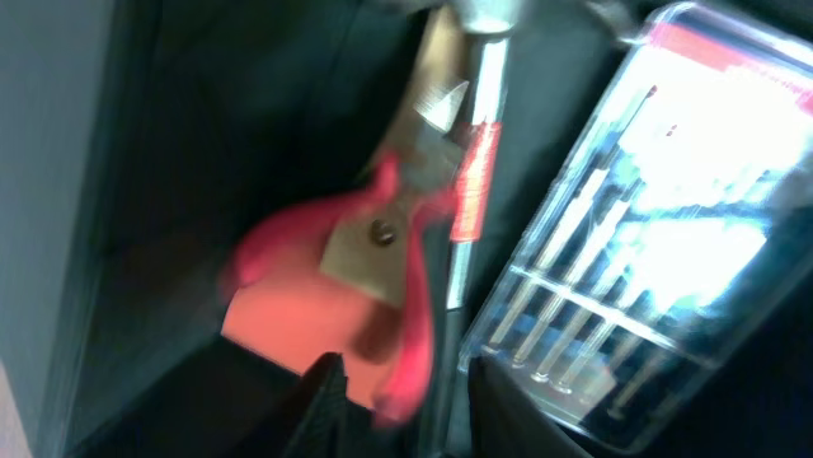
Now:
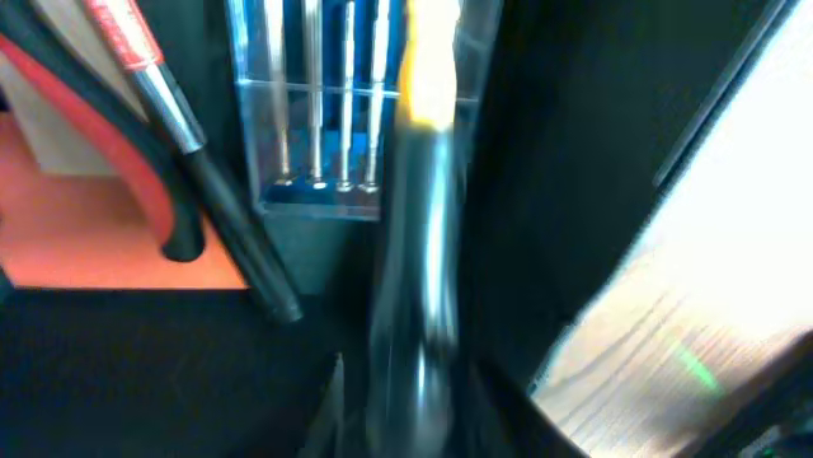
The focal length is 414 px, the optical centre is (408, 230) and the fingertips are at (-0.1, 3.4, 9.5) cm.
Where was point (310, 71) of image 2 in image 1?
[564, 276]
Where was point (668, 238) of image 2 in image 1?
out of view
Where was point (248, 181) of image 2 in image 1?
[464, 337]
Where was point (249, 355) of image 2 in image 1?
out of view
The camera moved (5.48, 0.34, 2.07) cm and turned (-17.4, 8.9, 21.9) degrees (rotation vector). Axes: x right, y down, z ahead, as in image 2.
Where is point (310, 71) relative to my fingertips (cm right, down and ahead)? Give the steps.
Same point in image 1: (564, 276)
Lens distortion: small
Corrected for the turn = (564, 276) rotated by (17.4, -8.9, -21.9) degrees = (481, 103)
Disparity in x = 481 - 310 = 171 px
Pixels from centre = 481 - 408 = 73 px
Depth = (focal length · move right - pixels from centre · move ahead) / disparity = (414 · 5.48 - 73 · 2.07) / 171 = (2268.72 - 151.11) / 171 = 2117.61 / 171 = 12.4 cm
Right of the camera = (x - centre x) · depth / focal length = (310 - 408) · 12.4 / 414 = -2.9 cm
Down from the camera = (y - centre y) · depth / focal length = (71 - 230) · 12.4 / 414 = -4.8 cm
Offset = (right, down, depth) - fingertips = (-2.9, -4.8, 12.4) - (-0.1, 3.4, 9.5) = (-2.8, -8.2, 2.9) cm
If I closed now, would that point be between the fingertips? no
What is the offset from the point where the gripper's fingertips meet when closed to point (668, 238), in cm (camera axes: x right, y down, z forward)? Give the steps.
Same point in image 1: out of view, so can't triangulate
Estimated depth ≈ 18.9 cm
Right of the camera = (x - centre x) · depth / focal length = (668 - 408) · 18.9 / 414 = 11.9 cm
Down from the camera = (y - centre y) · depth / focal length = (238 - 230) · 18.9 / 414 = 0.4 cm
Offset = (right, down, depth) - fingertips = (11.9, 0.4, 18.9) - (-0.1, 3.4, 9.5) = (12.0, -3.0, 9.4) cm
If I closed now, would that point be between the fingertips? no
